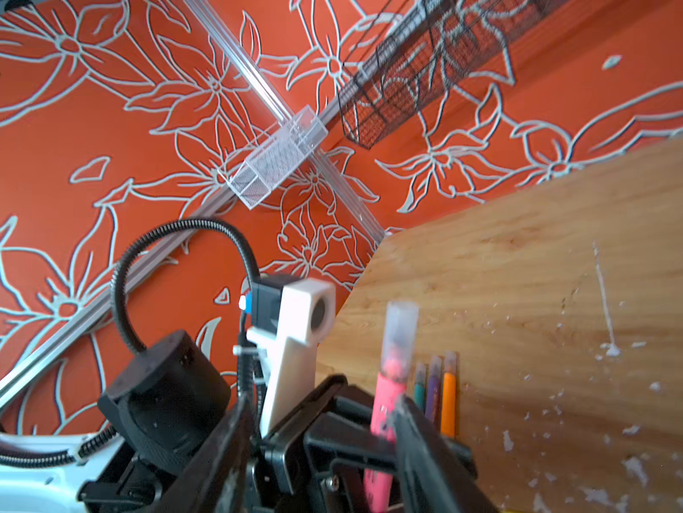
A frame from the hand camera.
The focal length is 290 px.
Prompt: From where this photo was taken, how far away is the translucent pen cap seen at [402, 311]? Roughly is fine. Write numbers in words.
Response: Fourteen centimetres.

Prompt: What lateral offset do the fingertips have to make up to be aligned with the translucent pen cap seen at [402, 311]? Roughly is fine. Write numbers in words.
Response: Right: four centimetres.

